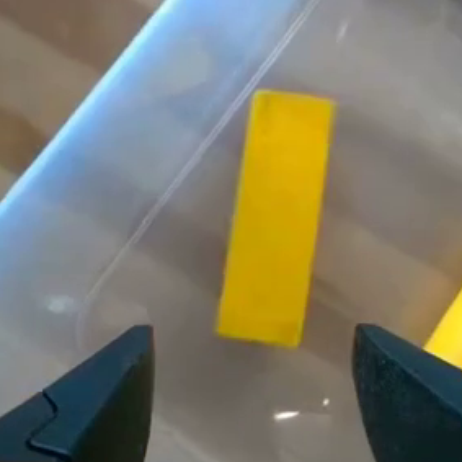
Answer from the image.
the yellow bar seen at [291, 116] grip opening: 2.5 cm.
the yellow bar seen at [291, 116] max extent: 7.6 cm.
